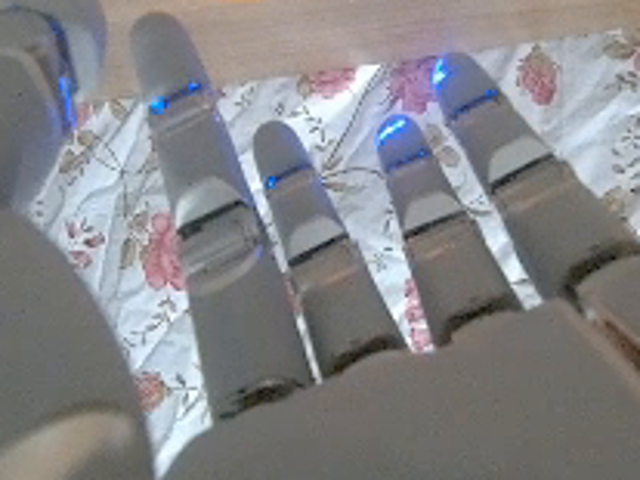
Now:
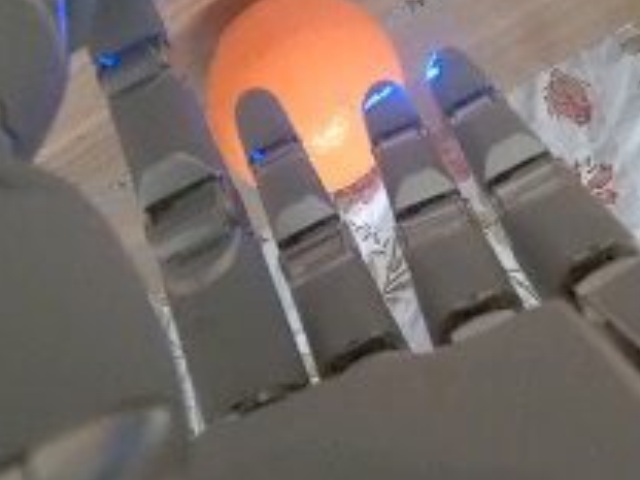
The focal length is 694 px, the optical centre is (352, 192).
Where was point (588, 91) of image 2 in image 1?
[558, 76]
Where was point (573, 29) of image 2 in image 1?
[562, 4]
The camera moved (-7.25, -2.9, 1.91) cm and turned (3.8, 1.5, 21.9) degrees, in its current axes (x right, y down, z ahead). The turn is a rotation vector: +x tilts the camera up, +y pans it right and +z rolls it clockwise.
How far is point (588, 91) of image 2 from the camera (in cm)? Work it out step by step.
Same point in image 1: (558, 76)
Lens distortion: small, but non-square pixels can throw off triangulation
Depth by eye ≈ 54.5 cm
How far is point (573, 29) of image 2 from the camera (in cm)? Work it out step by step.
Same point in image 1: (562, 4)
Lens distortion: small, but non-square pixels can throw off triangulation
Depth by eye ≈ 48.8 cm
